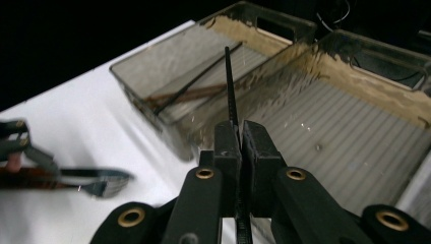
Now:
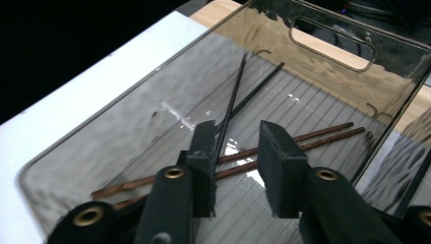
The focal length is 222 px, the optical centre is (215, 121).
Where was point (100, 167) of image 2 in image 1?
[140, 85]
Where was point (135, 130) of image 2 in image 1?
[161, 68]
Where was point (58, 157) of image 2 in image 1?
[124, 66]
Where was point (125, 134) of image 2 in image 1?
[156, 68]
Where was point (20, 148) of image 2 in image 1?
[91, 86]
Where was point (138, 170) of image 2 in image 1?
[160, 94]
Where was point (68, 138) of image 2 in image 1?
[131, 57]
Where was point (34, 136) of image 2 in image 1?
[99, 80]
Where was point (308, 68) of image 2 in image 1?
[267, 48]
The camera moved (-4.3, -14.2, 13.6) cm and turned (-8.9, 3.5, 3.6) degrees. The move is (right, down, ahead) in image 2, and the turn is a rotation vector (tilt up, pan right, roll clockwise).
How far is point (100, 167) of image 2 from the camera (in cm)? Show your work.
Match in image 1: (140, 85)
Lens distortion: small
Without the rotation = (140, 85) rotated by (8.9, -3.5, -3.6) degrees = (118, 53)
Shift in y = 53 - 167 = -114 px
Pixels from centre = 53 - 121 = -68 px
Depth = (focal length · move down - pixels from centre · move ahead) / shift = (222 · (-14.2) - (-68) · 13.6) / (-114) = (-3152.4 - (-924.8)) / (-114) = -2227.6 / (-114) = 19.5 cm
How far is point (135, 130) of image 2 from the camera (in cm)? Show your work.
Match in image 1: (161, 68)
Lens distortion: small
Without the rotation = (161, 68) rotated by (8.9, -3.5, -3.6) degrees = (139, 33)
Shift in y = 33 - 130 = -97 px
Pixels from centre = 33 - 121 = -88 px
Depth = (focal length · move down - pixels from centre · move ahead) / shift = (222 · (-14.2) - (-88) · 13.6) / (-97) = (-3152.4 - (-1196.8)) / (-97) = -1955.6 / (-97) = 20.2 cm
